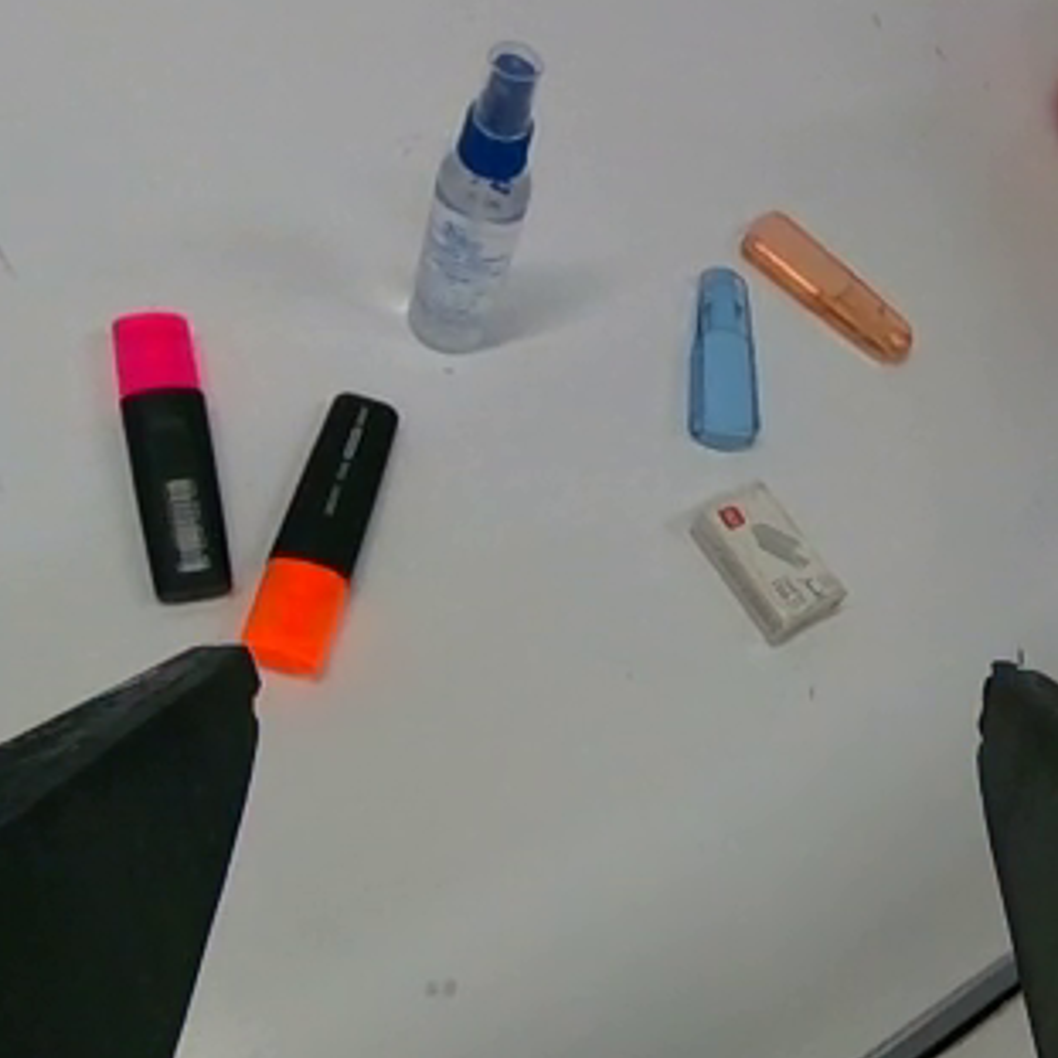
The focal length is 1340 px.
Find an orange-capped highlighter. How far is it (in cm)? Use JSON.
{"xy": [297, 610], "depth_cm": 41.8}
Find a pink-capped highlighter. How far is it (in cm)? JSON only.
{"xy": [154, 345], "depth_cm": 44.9}
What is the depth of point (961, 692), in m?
0.495
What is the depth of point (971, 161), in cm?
64.5
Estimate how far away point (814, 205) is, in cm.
59.9
